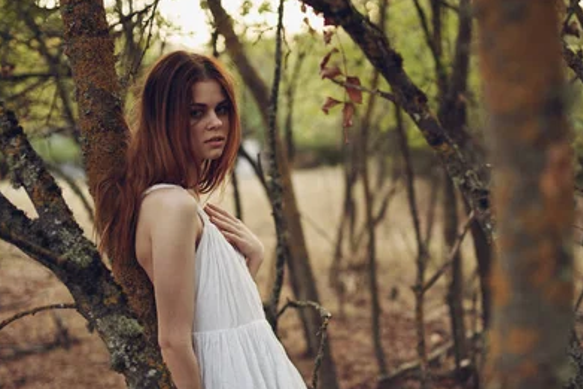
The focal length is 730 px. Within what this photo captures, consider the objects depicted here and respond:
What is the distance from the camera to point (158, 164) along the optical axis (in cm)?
215

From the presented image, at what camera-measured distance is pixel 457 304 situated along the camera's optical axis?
218 inches

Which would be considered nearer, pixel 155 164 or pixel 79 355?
pixel 155 164

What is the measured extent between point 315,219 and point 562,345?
15305 mm

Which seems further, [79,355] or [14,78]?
[79,355]

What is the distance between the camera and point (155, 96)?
2.31 metres

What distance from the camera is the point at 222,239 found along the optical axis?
7.45 ft

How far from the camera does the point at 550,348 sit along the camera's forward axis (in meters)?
0.92

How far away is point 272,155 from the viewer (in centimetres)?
324

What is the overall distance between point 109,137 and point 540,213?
1611mm

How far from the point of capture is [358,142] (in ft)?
25.8

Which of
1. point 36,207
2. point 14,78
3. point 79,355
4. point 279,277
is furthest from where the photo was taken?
point 79,355

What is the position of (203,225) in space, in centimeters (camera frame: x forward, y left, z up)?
(223, 26, -10)

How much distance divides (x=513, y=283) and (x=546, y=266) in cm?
5

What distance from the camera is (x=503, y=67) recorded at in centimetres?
90

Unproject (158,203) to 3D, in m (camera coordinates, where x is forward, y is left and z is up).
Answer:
(2.08, 0.37, -0.03)

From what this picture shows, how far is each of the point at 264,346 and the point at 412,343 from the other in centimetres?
536

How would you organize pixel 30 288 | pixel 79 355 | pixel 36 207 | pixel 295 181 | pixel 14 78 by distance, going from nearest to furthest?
pixel 36 207, pixel 14 78, pixel 79 355, pixel 30 288, pixel 295 181

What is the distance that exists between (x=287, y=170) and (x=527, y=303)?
13.7 ft

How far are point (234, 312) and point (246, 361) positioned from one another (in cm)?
15

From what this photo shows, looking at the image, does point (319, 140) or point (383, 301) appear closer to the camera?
point (383, 301)

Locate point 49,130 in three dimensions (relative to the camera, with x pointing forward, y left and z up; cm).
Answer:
(482, 153, 41)

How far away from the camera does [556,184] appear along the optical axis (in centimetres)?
89
